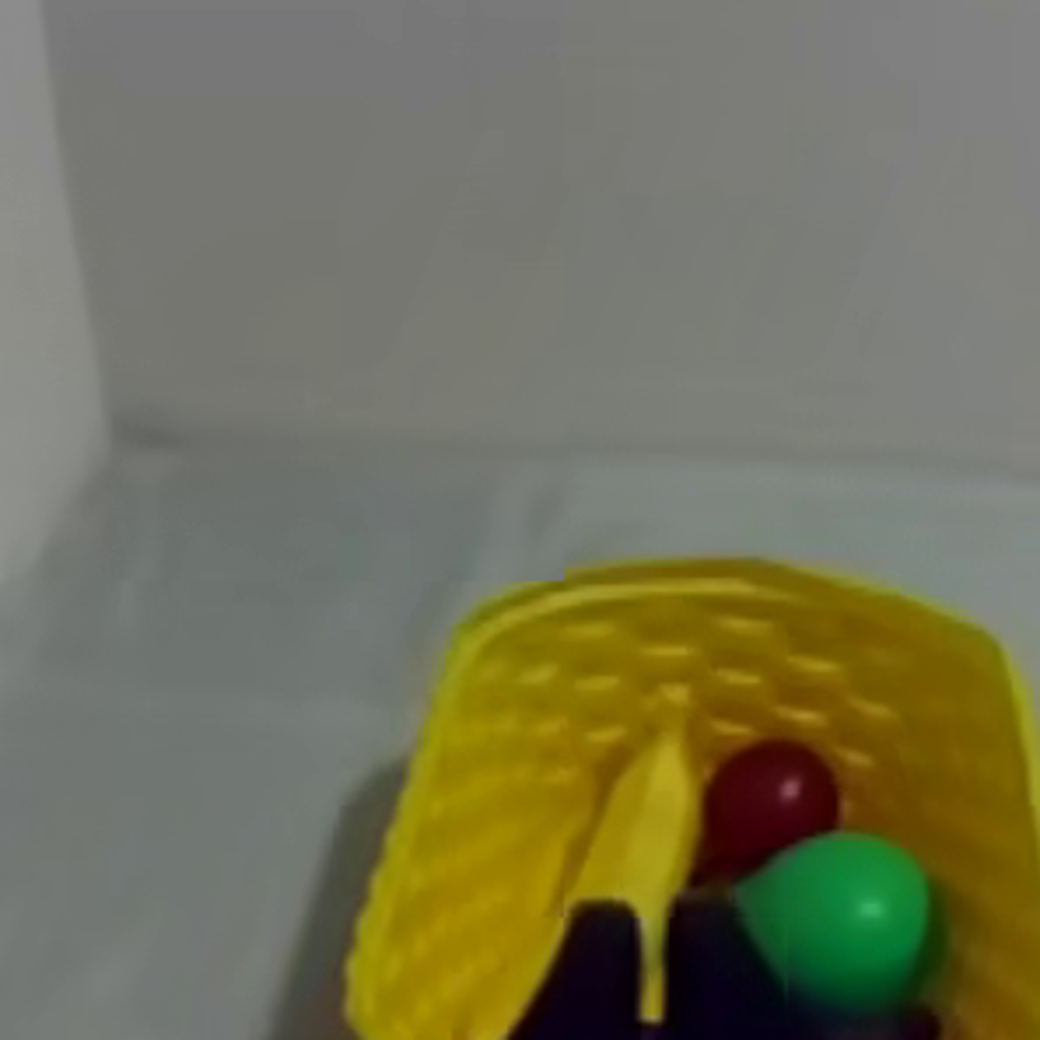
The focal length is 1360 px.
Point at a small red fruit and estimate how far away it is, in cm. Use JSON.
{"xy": [772, 800], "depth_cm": 45.3}
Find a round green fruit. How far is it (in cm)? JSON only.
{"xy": [845, 922], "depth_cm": 38.7}
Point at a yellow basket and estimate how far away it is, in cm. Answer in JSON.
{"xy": [498, 663], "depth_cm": 43.6}
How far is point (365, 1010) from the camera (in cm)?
31.7
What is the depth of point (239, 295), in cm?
68.7
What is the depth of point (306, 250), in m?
0.670
